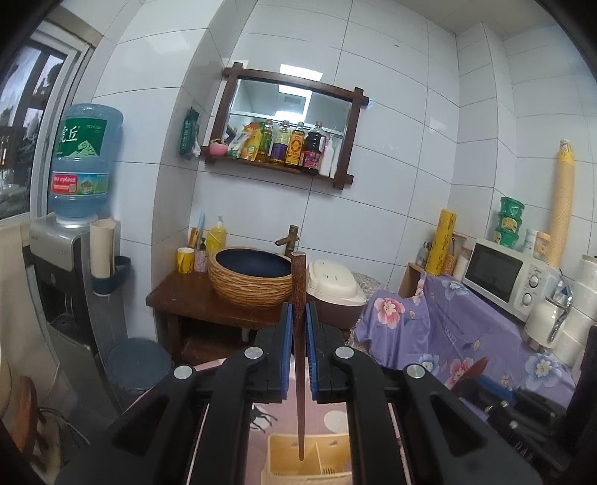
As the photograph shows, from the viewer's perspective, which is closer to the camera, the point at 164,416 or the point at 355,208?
the point at 164,416

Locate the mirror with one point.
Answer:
[289, 108]

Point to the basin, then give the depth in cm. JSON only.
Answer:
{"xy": [250, 278], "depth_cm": 76.2}

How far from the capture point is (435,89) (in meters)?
1.018

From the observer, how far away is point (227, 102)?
93.9 cm

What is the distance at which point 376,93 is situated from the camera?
1017 mm

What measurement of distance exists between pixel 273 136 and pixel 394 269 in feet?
3.312

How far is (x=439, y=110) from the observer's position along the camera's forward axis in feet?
3.485

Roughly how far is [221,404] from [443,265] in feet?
4.351

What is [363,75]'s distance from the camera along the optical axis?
3.215ft

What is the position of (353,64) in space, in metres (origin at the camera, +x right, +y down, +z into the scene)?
(0.310, -1.058, 0.955)

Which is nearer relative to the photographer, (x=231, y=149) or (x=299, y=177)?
(x=231, y=149)

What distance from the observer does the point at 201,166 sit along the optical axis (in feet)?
3.407

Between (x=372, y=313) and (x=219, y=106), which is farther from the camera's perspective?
(x=219, y=106)

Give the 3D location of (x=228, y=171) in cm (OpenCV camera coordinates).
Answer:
(-35.3, -39.6, 106.4)

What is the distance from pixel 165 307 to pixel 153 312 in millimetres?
149

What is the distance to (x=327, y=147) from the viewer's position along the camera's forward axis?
100.8 centimetres

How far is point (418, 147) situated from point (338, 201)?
611mm

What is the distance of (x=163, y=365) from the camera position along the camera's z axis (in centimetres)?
70.5
